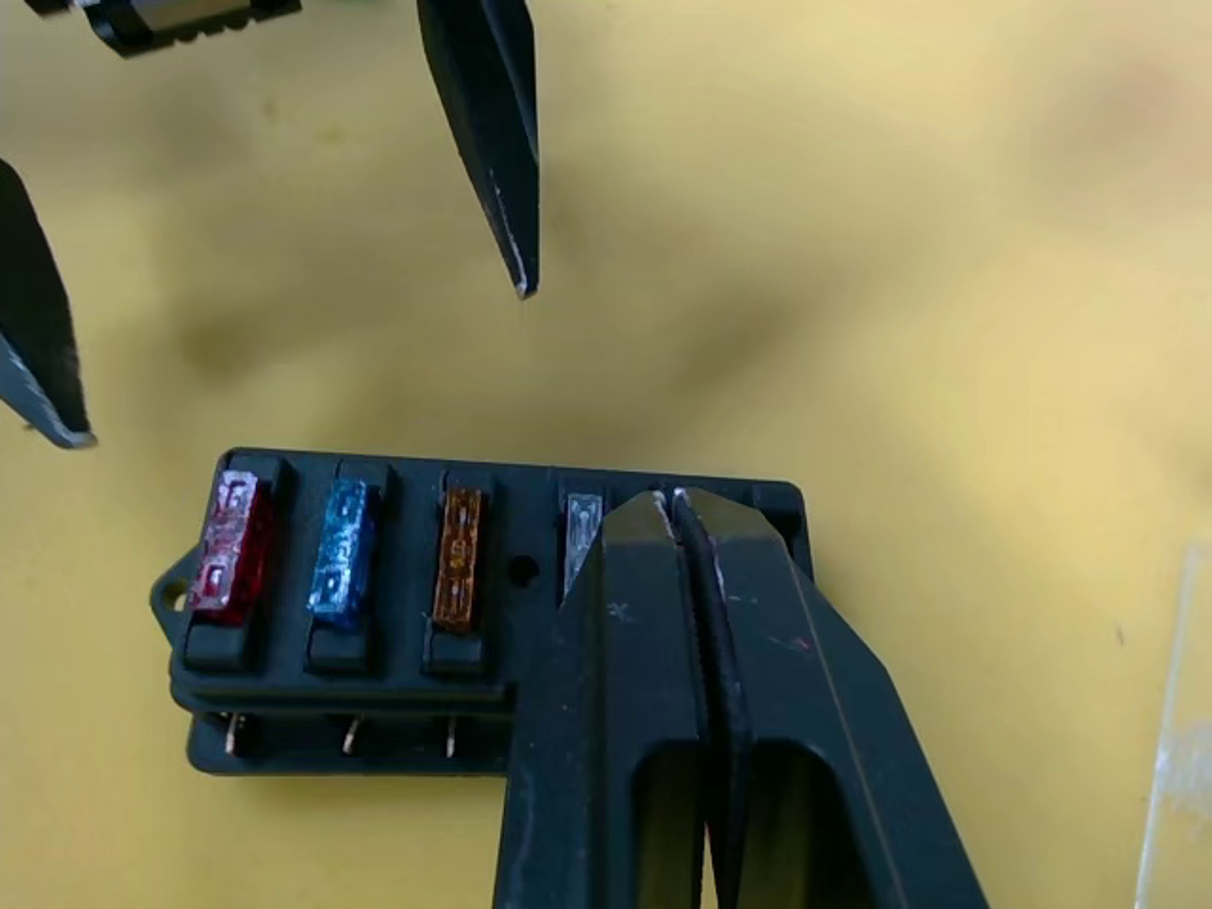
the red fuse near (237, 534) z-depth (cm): 11
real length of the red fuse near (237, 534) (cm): 2
